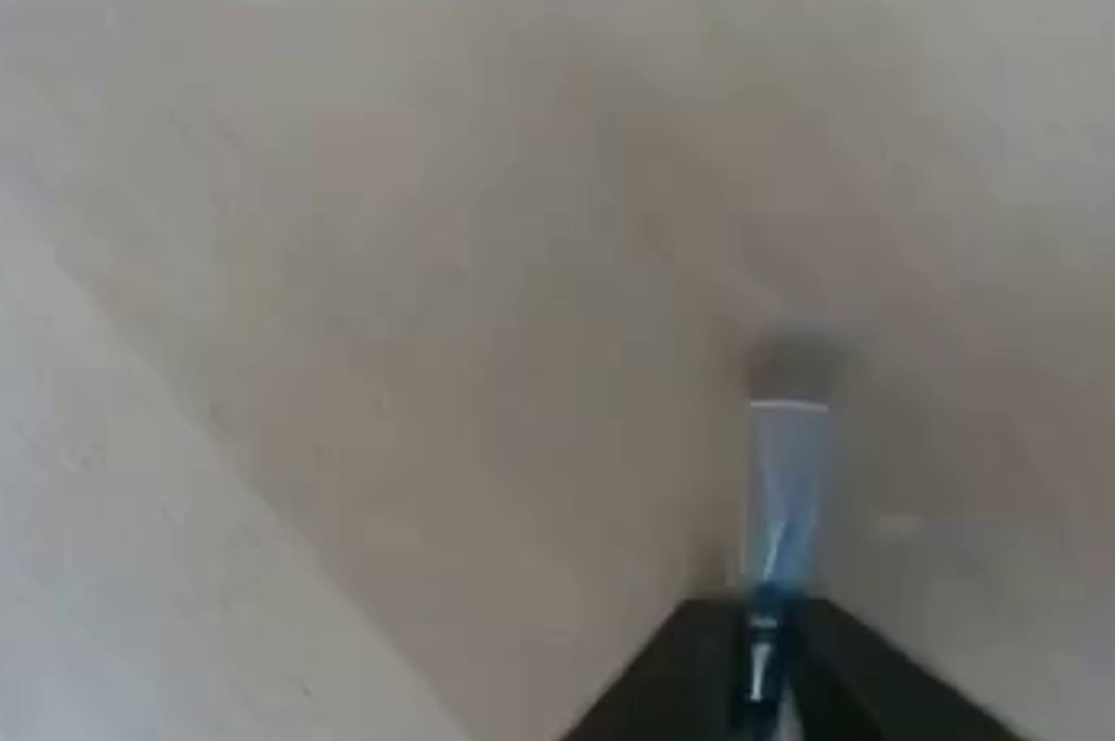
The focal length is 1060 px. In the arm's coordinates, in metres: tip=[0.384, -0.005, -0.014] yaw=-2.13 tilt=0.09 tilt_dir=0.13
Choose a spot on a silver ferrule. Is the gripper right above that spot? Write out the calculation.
Silver ferrule: at (778, 542)
Spot straight below the gripper: (768, 664)
Offset right in the image ≈ -0.001 m
Offset up in the image ≈ 0.021 m
Image right, in the arm's axes = (cos(yaw), sin(yaw)) = (cos(-2.13), sin(-2.13)) = (-0.531, -0.848)
Image up, in the arm's axes = (-sin(yaw), cos(yaw)) = (0.848, -0.531)
Move = offset right · image right + offset up · image up = -0.001 · (-0.531, -0.848) + 0.021 · (0.848, -0.531) = (0.018, -0.010) m
New position = tip + move = (0.384, -0.005) + (0.018, -0.010) = (0.402, -0.015) m
Distance to move = √(0.018² + (-0.010)²) = 0.021 m
Lined up (within 0.02 m)? 0.021 ≥ 0.02, so no
